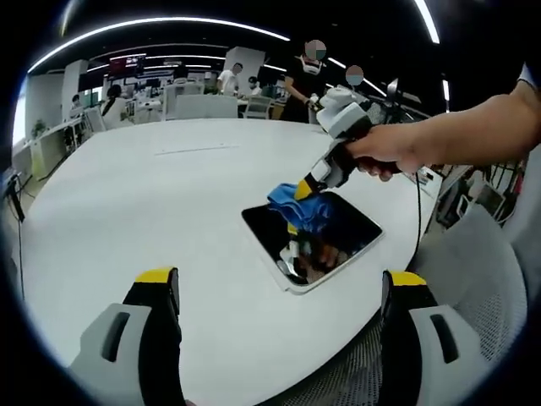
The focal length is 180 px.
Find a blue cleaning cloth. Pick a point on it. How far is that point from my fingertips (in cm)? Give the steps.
Where the fingertips would meet: at (273, 268), depth ≈ 12.4 cm
Blue cleaning cloth: at (308, 213), depth ≈ 28.4 cm
Forward = object depth − fingertip depth = 28.4 − 12.4 = 16.0 cm
Right of the fingertips ≈ 5.3 cm
Down from the fingertips ≈ -2.7 cm
Straight-line distance = √(forward² + right² + down²) = √(16.0² + 5.3² + (-2.7)²) = 17.1 cm
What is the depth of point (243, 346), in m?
0.123
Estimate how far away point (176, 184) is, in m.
0.333
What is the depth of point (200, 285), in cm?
17.0
